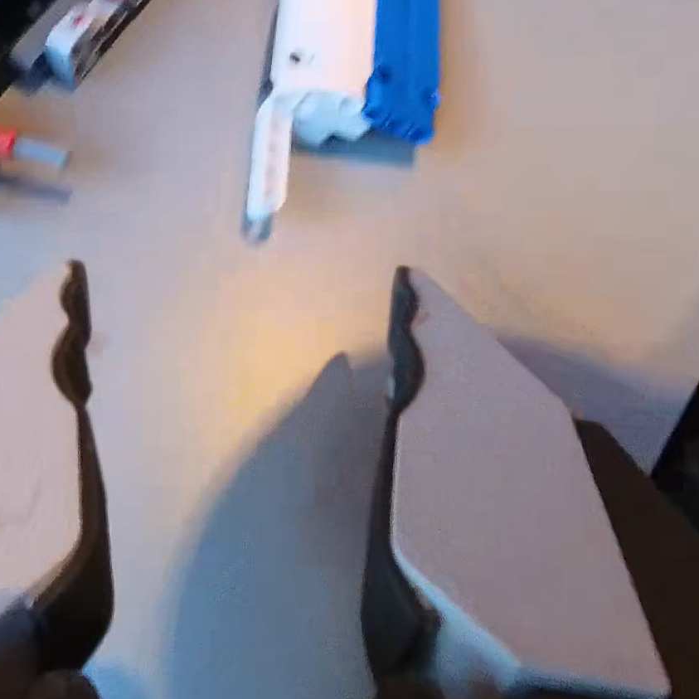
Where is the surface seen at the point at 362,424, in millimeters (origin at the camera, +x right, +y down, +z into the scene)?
(2, 20, 187)

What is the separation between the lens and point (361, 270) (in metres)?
0.199

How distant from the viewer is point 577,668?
0.220ft

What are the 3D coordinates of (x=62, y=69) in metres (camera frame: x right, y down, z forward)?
(-0.086, -0.084, 0.185)

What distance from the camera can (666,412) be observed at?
210mm

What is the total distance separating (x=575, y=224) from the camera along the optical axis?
8.69 inches

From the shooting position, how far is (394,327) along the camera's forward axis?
127mm

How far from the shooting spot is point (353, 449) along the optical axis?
0.607 feet

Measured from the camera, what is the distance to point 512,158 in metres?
0.222

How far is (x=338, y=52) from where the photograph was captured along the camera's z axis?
0.188 meters

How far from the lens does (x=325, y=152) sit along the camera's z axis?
0.207m
